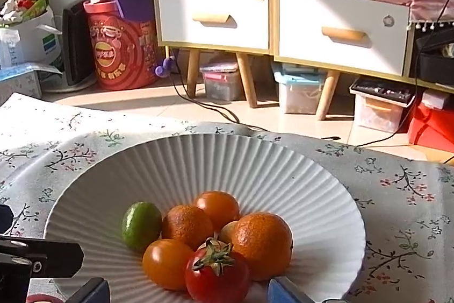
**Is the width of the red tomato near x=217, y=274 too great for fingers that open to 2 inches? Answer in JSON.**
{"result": false}

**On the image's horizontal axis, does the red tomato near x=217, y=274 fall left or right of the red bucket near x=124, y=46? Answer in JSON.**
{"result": "right"}

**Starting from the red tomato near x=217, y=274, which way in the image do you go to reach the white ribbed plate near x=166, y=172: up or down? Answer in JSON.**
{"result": "up"}

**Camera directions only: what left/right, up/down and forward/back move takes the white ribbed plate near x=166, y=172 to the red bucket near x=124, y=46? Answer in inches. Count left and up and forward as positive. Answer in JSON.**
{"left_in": 8.2, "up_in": 19.7, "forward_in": 40.0}

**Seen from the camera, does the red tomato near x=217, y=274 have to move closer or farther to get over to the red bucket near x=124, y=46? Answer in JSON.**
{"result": "farther"}

